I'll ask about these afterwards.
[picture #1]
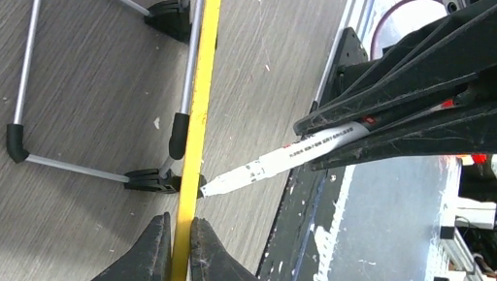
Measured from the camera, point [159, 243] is 11 centimetres away.
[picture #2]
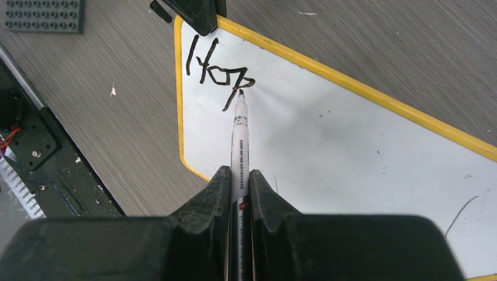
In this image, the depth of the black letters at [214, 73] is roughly 20 centimetres.
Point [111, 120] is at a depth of 37 centimetres.
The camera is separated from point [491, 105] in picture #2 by 29 centimetres.
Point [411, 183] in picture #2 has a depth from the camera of 18 centimetres.
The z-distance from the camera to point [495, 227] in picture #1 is 373 centimetres.
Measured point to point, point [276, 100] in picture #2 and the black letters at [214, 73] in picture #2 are 5 centimetres apart.
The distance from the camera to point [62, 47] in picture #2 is 39 centimetres.
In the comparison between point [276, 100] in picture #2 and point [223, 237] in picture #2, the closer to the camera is point [223, 237] in picture #2.
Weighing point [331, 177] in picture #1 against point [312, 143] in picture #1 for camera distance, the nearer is point [312, 143] in picture #1.
